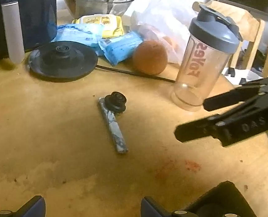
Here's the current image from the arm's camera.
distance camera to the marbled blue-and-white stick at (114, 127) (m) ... 0.369
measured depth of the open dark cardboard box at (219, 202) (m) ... 0.271
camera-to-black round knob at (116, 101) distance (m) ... 0.394
